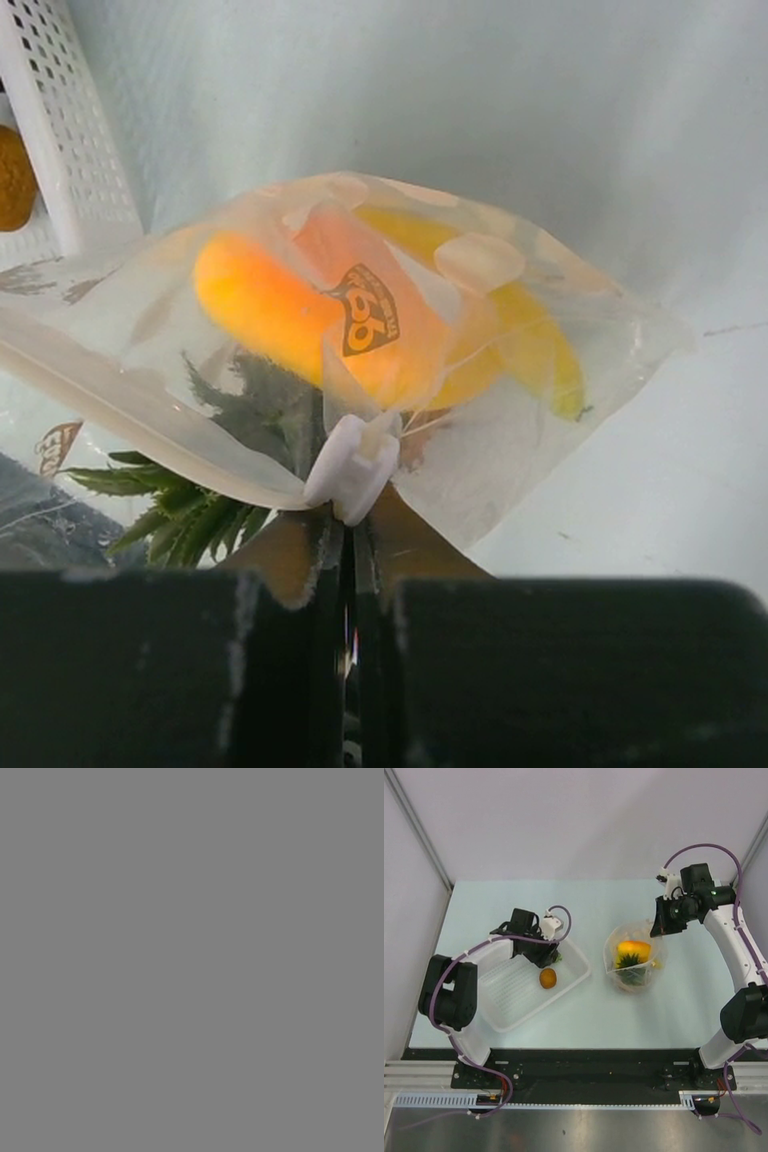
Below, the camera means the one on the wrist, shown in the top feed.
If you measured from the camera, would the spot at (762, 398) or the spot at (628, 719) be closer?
That's the spot at (628, 719).
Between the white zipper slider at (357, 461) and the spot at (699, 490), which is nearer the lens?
Pretty sure it's the white zipper slider at (357, 461).
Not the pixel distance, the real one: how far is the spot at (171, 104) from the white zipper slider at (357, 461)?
Straight line: 33.5 cm.
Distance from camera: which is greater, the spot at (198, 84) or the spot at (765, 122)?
The spot at (198, 84) is further.
